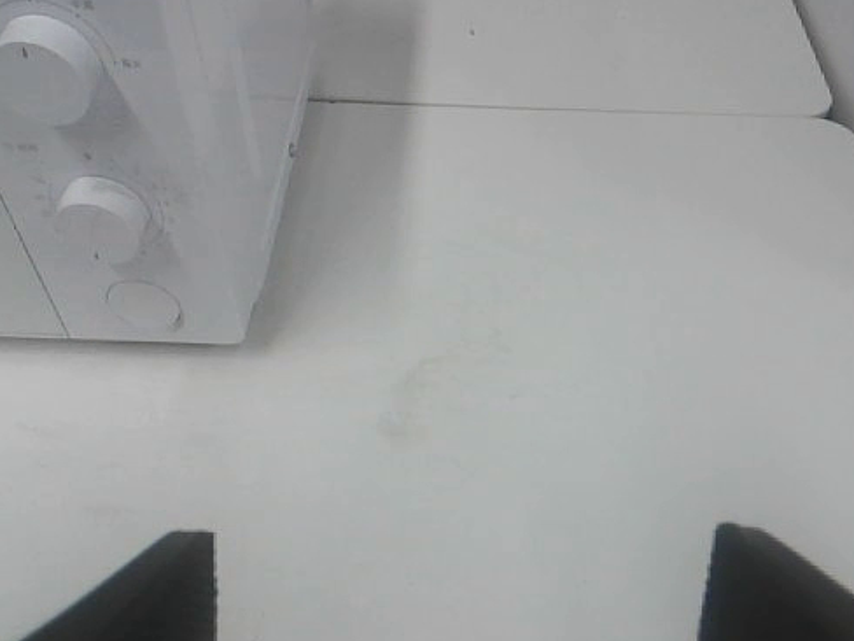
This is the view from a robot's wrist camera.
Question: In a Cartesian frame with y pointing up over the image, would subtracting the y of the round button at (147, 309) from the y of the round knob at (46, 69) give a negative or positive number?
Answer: positive

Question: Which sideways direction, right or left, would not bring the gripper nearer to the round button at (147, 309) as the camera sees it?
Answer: right

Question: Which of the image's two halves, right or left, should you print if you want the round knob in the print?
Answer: left

